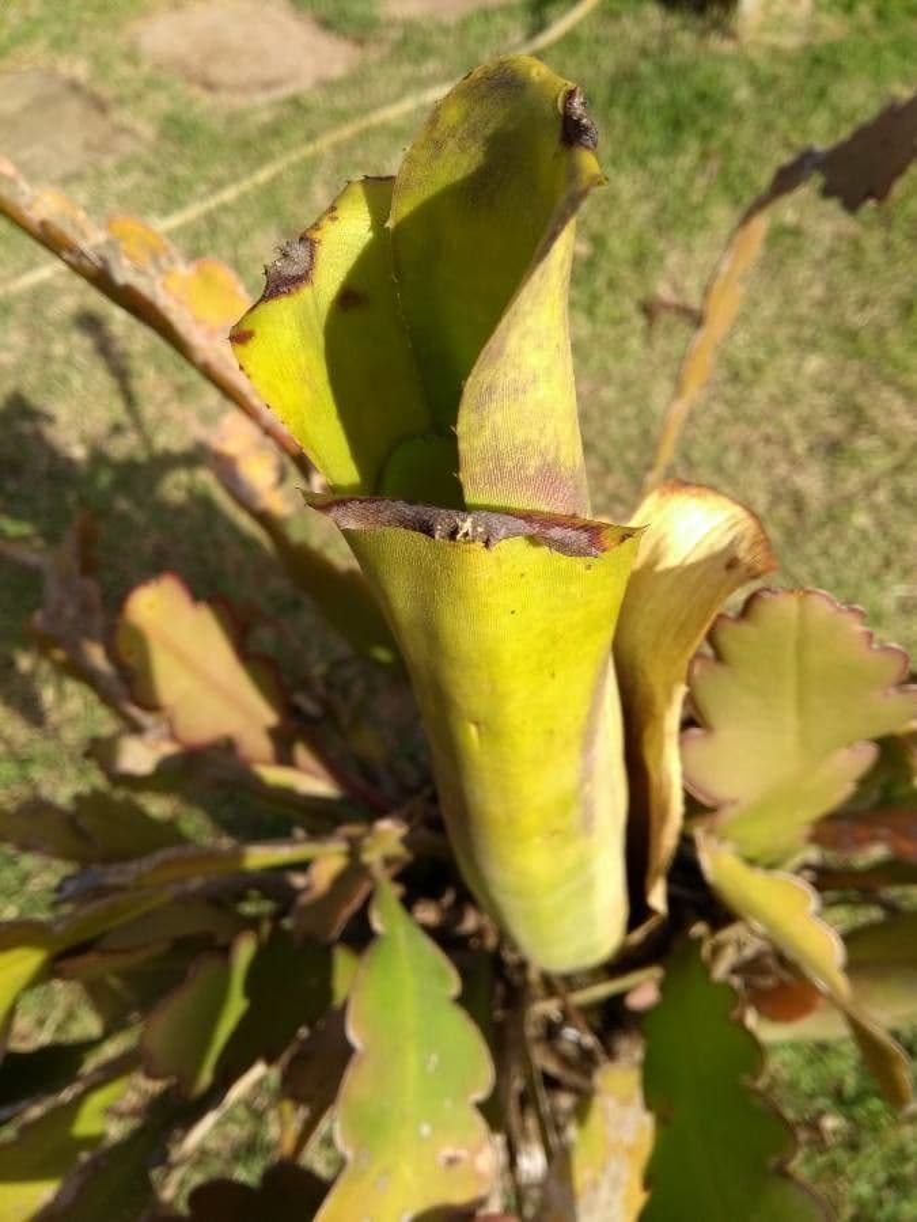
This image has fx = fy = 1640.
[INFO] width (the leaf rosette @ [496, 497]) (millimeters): 113
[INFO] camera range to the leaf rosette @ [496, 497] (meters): 0.448
